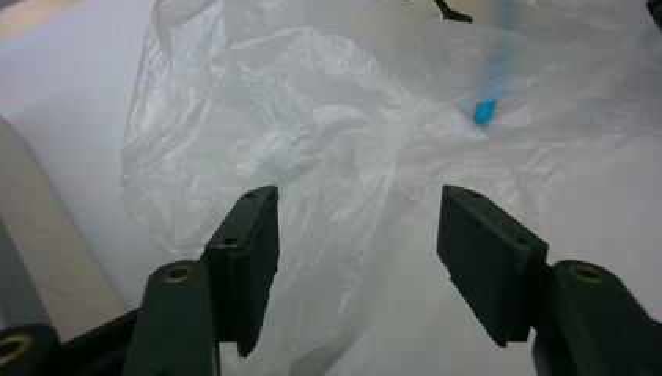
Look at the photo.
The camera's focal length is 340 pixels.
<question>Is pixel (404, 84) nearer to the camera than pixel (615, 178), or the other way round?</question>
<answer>pixel (615, 178)</answer>
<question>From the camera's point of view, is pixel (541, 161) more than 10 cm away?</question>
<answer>yes</answer>
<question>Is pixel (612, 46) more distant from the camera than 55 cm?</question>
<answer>no</answer>
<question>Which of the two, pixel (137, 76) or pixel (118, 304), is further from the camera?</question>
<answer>pixel (137, 76)</answer>
